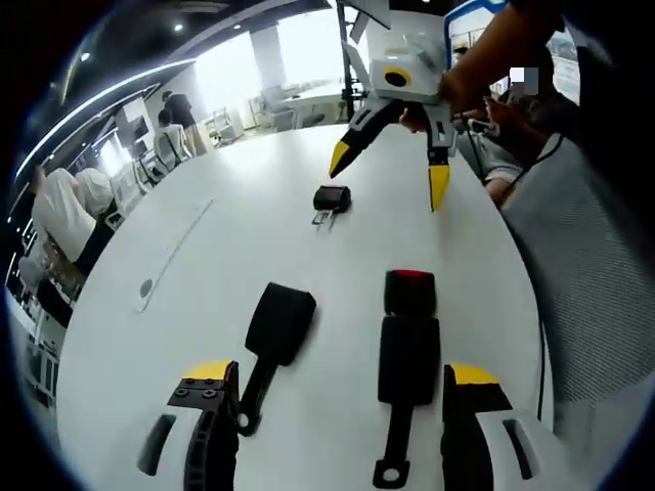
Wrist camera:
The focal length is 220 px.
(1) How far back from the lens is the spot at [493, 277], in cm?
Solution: about 21.3 cm
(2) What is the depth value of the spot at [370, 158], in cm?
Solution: about 42.5 cm
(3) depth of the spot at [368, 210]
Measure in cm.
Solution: about 31.1 cm
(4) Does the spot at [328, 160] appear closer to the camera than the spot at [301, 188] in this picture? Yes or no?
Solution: no
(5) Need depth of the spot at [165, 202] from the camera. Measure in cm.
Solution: about 47.4 cm
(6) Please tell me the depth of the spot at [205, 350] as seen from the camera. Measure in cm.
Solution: about 19.8 cm
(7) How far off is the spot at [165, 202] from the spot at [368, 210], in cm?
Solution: about 58.7 cm
